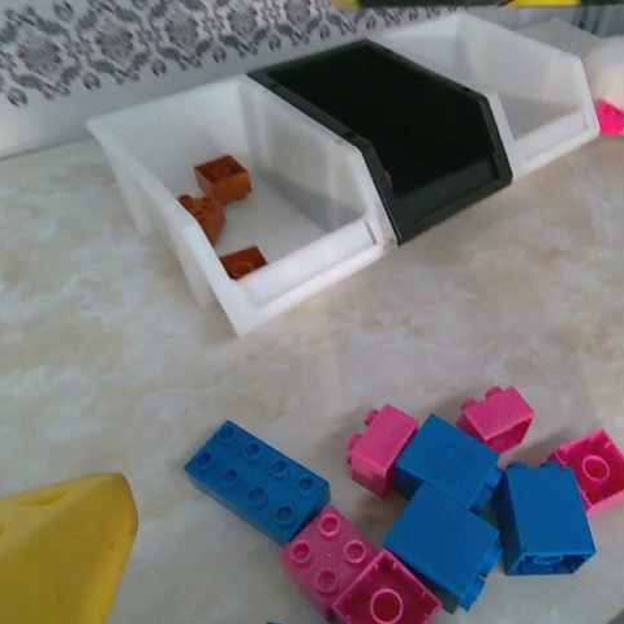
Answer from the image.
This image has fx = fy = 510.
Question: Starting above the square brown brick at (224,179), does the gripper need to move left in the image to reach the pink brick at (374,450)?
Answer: no

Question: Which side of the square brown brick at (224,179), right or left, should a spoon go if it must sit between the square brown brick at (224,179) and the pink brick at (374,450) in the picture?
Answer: right

